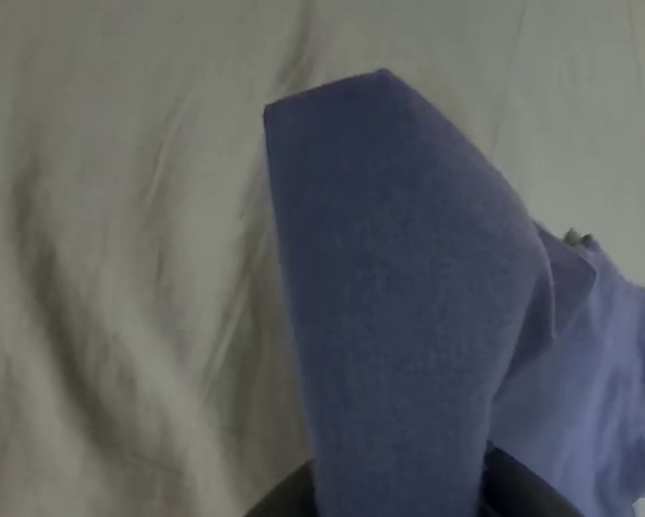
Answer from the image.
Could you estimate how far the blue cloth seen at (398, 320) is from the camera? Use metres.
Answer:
~0.073m
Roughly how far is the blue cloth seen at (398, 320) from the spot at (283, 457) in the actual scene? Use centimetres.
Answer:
~10.3cm
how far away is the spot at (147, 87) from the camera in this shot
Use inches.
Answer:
~5.6in
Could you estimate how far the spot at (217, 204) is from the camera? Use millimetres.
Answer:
~152mm
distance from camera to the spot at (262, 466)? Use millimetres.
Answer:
~147mm
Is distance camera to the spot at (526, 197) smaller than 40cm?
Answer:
yes
